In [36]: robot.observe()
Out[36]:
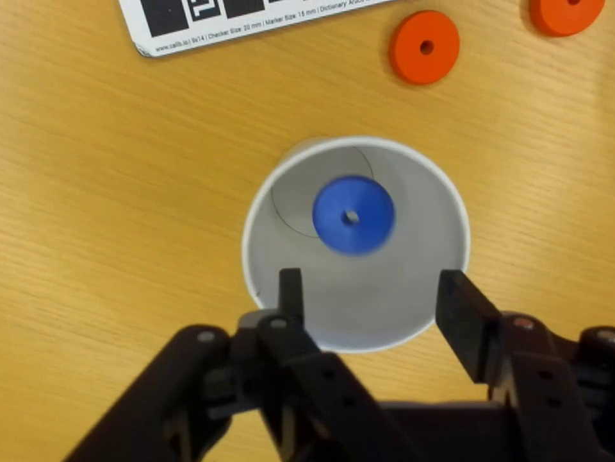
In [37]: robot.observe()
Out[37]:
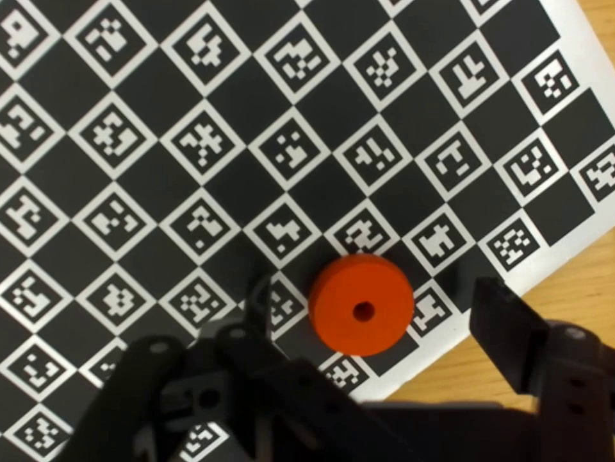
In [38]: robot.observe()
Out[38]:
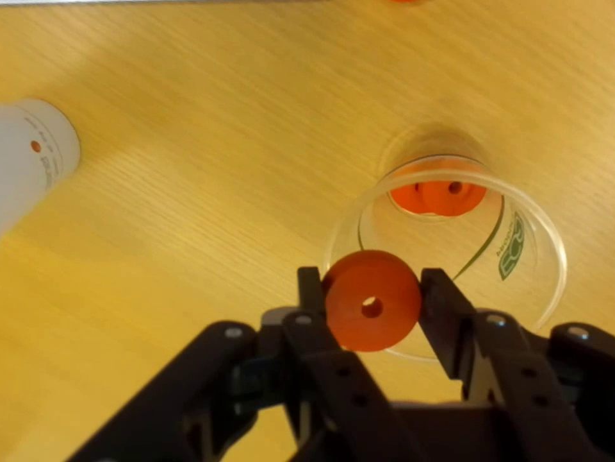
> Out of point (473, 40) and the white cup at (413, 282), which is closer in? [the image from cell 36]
the white cup at (413, 282)
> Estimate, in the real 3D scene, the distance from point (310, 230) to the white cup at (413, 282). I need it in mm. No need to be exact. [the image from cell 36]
83 millimeters
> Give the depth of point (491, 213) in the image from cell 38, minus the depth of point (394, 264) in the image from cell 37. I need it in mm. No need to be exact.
126 millimeters
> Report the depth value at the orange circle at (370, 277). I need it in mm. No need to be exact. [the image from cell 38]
161 millimeters
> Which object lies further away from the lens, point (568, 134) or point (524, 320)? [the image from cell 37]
point (568, 134)
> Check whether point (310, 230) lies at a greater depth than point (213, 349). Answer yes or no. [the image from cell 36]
yes
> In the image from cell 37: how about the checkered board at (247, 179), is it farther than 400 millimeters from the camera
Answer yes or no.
no
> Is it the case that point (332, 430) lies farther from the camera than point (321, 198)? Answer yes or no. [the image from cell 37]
no
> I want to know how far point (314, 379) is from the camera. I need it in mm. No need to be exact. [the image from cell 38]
95 millimeters
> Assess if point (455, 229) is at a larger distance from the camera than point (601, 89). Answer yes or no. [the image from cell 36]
no
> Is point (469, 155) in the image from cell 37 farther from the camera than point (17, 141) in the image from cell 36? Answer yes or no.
no
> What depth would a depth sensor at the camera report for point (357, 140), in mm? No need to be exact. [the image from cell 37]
158 millimeters
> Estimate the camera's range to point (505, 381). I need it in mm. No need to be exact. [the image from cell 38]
96 millimeters
